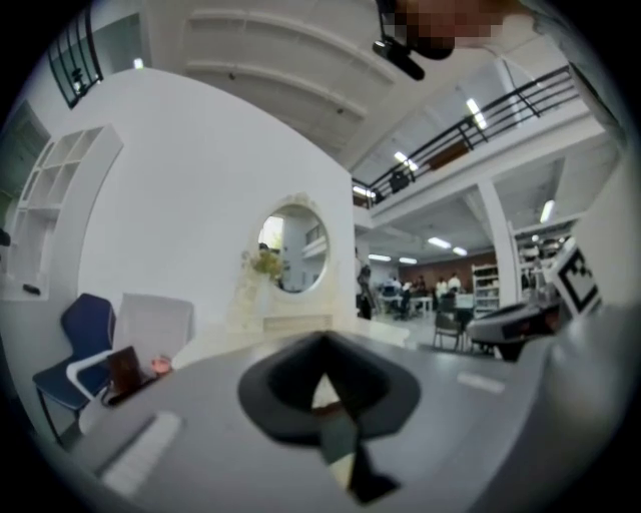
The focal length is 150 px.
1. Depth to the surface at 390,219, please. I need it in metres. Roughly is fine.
3.03 m.
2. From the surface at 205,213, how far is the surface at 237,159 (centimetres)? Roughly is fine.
43 cm.
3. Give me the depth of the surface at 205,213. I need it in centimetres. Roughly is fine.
72 cm.
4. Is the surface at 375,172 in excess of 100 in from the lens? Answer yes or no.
Yes.
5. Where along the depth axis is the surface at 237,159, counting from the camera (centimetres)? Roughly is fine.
84 cm.
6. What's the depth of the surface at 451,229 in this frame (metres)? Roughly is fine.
3.65 m.
